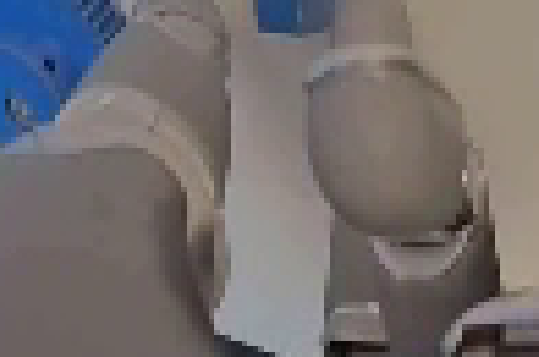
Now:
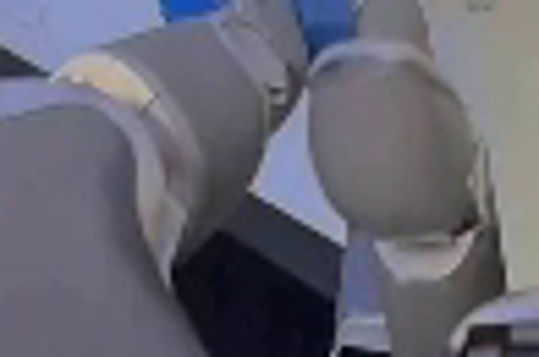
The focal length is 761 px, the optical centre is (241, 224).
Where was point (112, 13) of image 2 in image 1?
out of view
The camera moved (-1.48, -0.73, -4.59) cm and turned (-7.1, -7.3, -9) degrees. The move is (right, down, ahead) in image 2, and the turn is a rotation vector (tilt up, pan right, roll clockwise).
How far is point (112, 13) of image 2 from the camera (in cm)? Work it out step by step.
Same point in image 1: out of view, so can't triangulate
Estimated depth ≈ 30.5 cm
